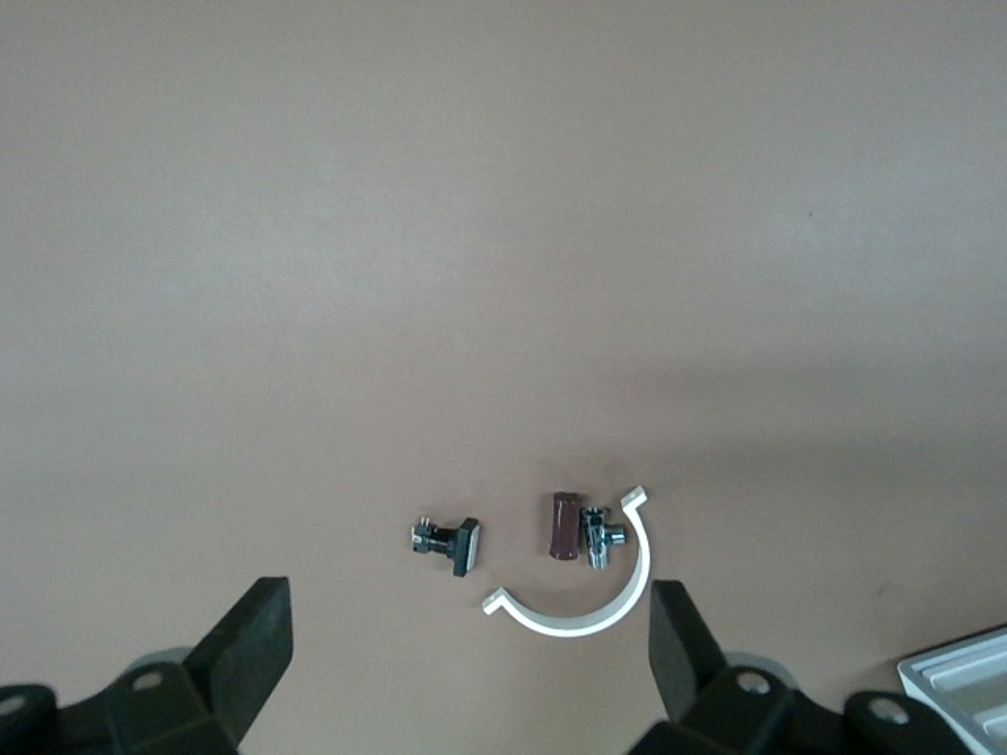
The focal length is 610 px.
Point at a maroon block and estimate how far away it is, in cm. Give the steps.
Location: (564, 522)
Endpoints: (564, 560), (569, 493)
Apparent size = √((569 - 564)² + (560 - 493)²) = 67 px
Actual size ≈ 6.6 cm
Distance = focal length × actual size / apparent size = 610 × 6.6 / 67 = 60.1 cm
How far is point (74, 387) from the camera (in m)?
0.606
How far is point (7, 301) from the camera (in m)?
0.595
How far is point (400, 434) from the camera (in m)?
0.605
